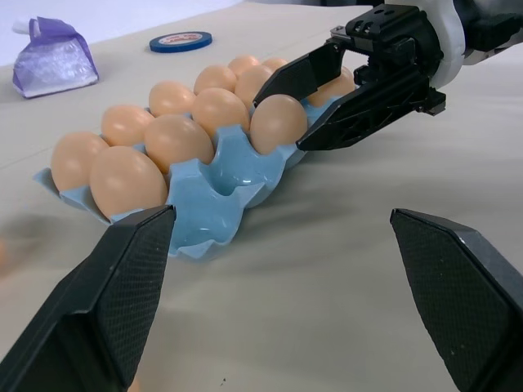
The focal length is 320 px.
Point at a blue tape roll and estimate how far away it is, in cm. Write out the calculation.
Pixel: (179, 42)
Edges: (149, 45), (212, 38)
Apparent span = √((212 - 149)² + (45 - 38)²) = 63 px
True span ≈ 11.9 cm
Distance = focal length × true span / apparent span = 320 × 11.9 / 63 = 60.4 cm
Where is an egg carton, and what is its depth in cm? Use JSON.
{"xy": [199, 191], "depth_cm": 18.4}
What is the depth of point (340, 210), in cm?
20.5
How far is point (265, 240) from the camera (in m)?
0.191
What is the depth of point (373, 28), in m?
0.186
